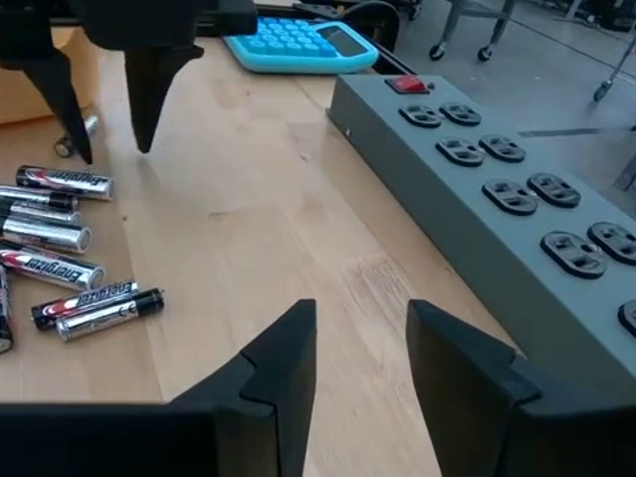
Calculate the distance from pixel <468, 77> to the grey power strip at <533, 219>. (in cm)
310.7 cm
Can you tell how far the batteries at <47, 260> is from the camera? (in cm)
20.0 cm
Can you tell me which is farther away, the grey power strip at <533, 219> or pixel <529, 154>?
Pixel <529, 154>
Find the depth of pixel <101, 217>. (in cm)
23.9 cm
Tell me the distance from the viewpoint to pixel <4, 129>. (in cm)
28.4 cm
